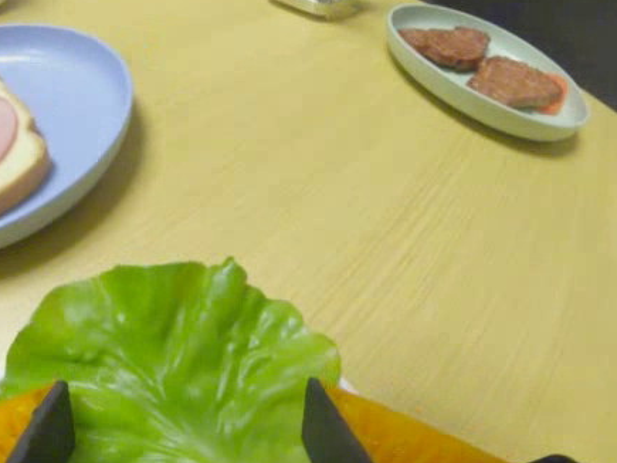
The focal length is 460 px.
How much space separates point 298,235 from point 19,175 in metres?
0.14

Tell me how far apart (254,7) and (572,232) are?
361mm

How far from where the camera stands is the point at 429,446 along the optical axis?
0.357 ft

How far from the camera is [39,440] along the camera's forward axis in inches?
3.75

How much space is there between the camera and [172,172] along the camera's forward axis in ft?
0.82

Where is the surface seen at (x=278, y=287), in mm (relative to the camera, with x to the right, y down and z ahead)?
(-14, 31, 220)

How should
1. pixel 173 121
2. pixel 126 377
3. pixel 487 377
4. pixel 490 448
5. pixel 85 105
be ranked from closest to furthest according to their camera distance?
1. pixel 126 377
2. pixel 490 448
3. pixel 487 377
4. pixel 85 105
5. pixel 173 121

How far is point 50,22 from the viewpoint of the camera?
0.33 m

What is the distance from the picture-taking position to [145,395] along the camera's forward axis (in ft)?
0.46

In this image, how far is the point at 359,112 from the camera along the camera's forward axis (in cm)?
32.4

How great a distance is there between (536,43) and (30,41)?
2.049 ft

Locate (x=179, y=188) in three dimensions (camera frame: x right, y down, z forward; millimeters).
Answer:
(-70, -27, 245)

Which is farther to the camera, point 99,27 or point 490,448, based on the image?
point 99,27

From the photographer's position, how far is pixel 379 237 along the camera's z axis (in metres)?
0.25

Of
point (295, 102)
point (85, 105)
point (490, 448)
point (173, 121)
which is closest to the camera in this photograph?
point (490, 448)

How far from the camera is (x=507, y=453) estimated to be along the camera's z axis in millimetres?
189

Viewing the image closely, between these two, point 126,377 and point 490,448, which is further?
point 490,448

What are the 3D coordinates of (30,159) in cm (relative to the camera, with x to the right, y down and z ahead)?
(-13.4, -4.0, 19.5)

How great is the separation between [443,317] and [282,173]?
12.8 centimetres

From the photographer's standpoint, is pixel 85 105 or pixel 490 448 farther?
pixel 85 105

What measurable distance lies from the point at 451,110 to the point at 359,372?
252 millimetres

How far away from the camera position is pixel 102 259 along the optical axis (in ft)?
0.67

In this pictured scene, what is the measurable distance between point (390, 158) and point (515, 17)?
0.46 m
